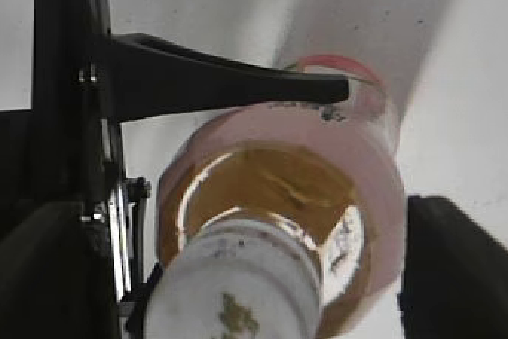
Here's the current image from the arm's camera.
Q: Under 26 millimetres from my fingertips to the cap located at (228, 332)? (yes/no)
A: yes
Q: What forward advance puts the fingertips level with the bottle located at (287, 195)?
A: 24 millimetres
